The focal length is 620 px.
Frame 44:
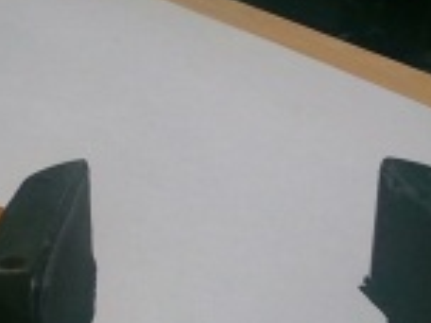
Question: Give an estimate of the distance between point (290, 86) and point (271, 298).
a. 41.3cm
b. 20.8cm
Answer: b

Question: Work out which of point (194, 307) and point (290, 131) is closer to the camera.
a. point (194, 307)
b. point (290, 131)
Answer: a

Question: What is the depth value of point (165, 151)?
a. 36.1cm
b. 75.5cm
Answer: a

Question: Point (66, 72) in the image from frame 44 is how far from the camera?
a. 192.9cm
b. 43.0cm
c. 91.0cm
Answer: b

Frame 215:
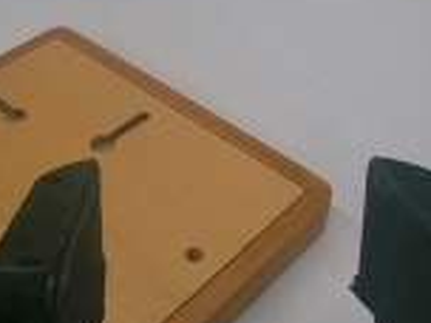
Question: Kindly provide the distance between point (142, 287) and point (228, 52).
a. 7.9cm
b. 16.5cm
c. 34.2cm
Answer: b

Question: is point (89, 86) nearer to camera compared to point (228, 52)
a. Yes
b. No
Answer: a

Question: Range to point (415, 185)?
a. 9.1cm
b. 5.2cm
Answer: a

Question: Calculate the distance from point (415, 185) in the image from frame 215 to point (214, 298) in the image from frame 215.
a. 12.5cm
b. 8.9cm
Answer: a

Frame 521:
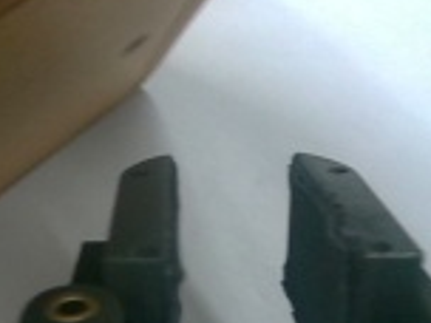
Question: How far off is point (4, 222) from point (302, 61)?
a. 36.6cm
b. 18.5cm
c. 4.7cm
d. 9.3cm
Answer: d

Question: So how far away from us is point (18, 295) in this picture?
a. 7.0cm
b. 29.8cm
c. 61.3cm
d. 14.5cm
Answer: d

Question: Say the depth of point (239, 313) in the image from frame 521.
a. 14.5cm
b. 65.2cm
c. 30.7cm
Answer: a

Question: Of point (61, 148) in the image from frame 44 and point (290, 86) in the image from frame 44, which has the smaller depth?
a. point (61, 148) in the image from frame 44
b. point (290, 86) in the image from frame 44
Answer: a

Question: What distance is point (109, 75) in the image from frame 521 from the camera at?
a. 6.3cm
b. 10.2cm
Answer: b

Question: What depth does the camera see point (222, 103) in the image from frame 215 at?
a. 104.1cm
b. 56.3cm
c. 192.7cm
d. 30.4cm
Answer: d

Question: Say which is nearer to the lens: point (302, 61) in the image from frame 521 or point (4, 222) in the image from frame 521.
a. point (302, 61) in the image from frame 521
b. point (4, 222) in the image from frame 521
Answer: b

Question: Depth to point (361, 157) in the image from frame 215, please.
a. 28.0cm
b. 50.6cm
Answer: a

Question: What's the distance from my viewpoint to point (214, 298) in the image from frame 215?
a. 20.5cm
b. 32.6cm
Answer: a

